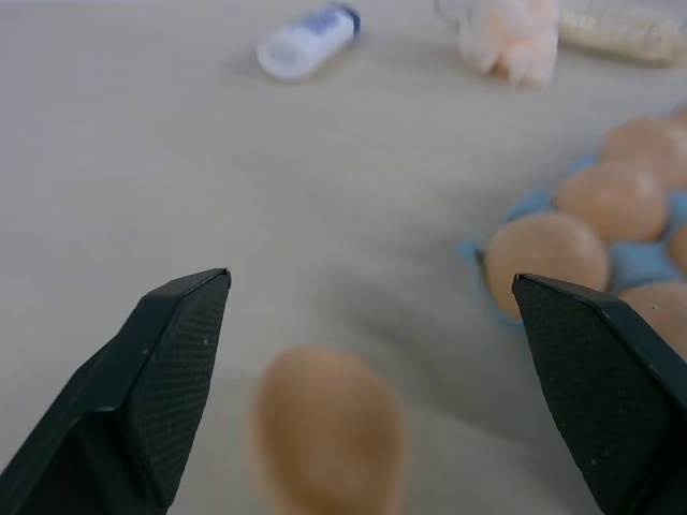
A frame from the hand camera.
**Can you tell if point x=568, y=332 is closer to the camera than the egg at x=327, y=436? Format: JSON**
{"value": true}

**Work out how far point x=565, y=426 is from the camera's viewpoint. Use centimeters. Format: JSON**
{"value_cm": 8.0}

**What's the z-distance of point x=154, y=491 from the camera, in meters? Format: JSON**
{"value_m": 0.064}

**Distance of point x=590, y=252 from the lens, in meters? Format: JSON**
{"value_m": 0.132}

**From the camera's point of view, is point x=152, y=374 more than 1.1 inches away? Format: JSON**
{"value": true}

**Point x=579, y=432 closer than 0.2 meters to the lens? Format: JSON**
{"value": true}

